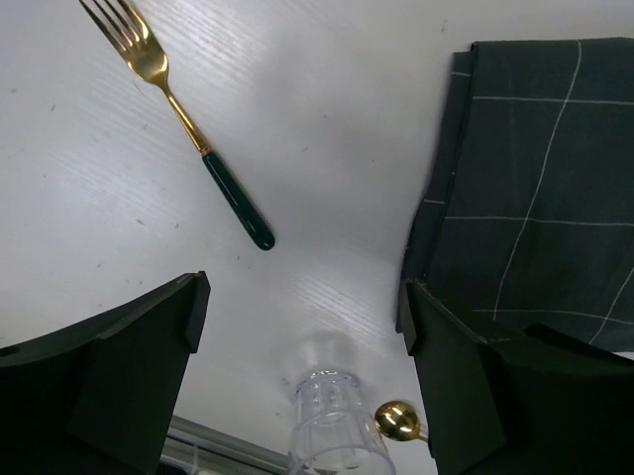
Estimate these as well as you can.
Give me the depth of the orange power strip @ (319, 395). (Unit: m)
Can't see any orange power strip
Find a fork and give the pixel.
(150, 62)
